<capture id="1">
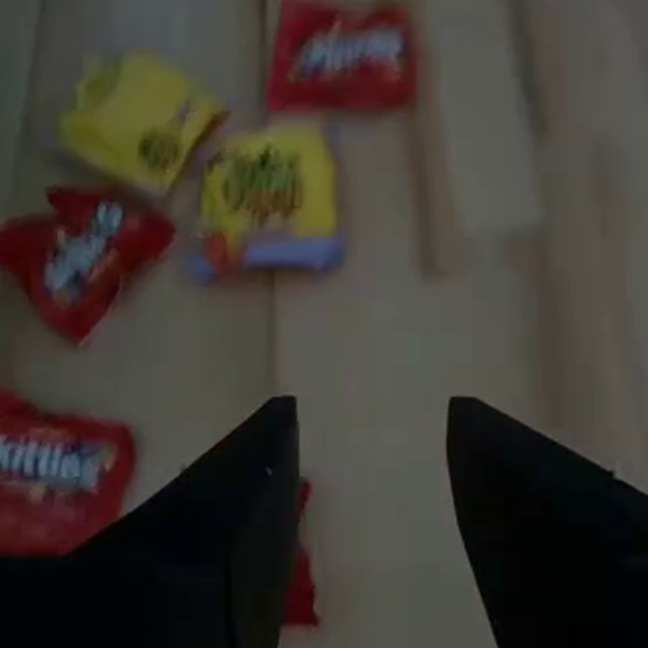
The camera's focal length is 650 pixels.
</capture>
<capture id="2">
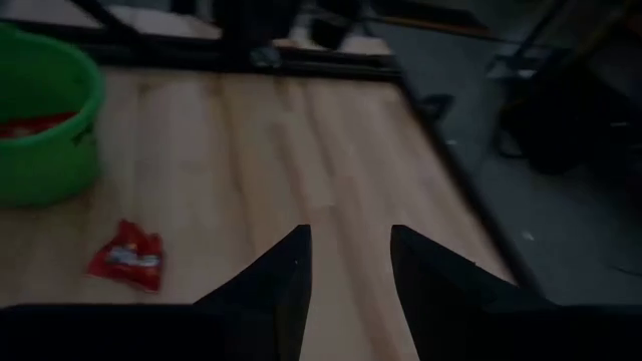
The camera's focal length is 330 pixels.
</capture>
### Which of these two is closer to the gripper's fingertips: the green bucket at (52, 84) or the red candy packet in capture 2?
red candy packet

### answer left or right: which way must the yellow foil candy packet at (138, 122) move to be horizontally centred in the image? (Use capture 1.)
right

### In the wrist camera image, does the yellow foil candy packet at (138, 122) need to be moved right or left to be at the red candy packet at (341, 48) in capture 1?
right

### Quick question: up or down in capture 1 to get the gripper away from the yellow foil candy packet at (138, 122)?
down

